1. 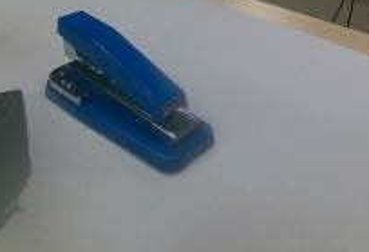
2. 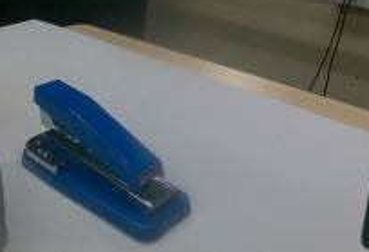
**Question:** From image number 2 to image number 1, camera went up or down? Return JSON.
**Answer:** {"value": "down"}

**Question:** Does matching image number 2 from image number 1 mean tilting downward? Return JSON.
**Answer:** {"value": "no"}

